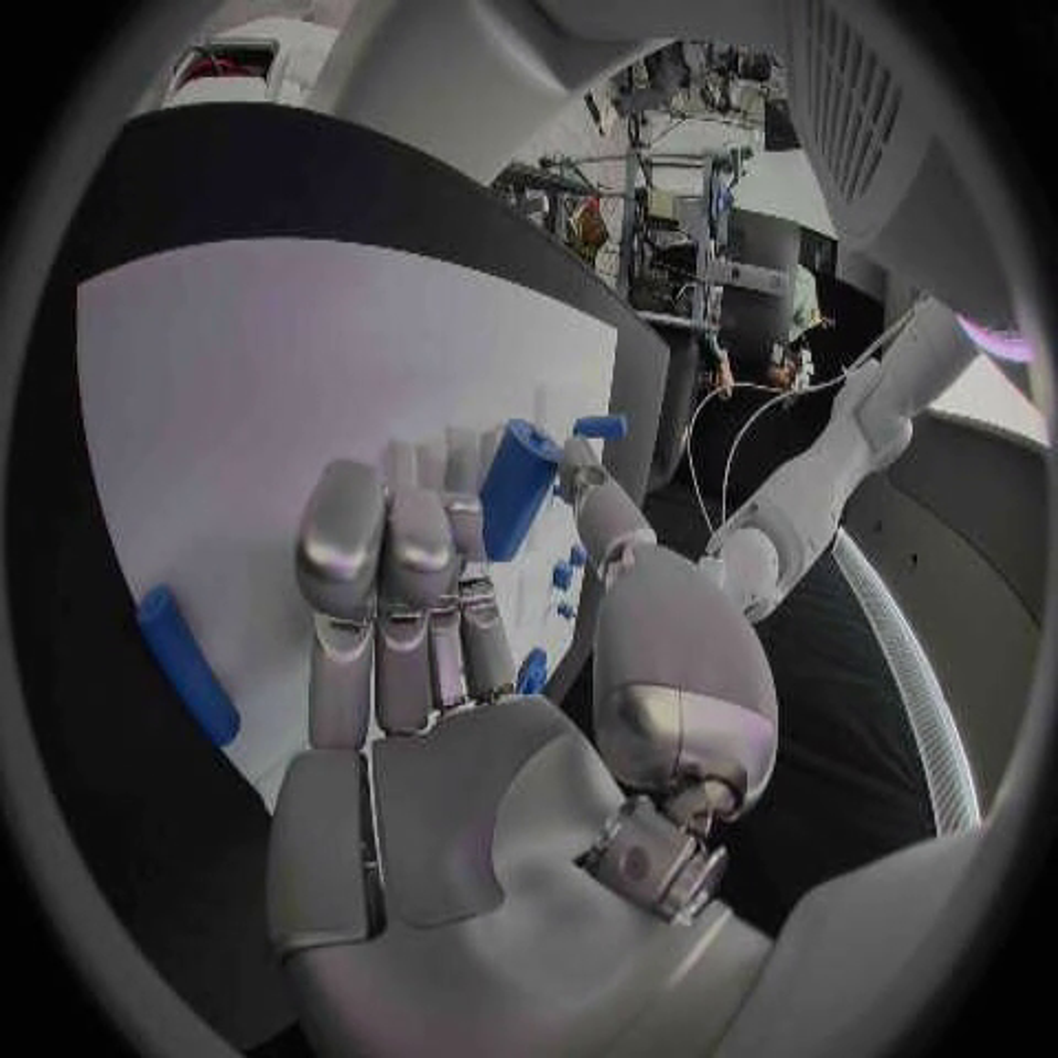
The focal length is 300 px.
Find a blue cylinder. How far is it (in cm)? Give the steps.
Position in the image: (523, 468)
Opposite edges: (486, 481), (541, 503)
Size in pixels = √((541 - 486)² + (503 - 481)²) = 59 px
Real size ≈ 3.1 cm
Depth = focal length · real size / size in pixels = 300 · 3.1 / 59 = 15.8 cm
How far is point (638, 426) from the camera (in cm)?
47.7
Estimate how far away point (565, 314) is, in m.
0.203
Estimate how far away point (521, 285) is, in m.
0.160
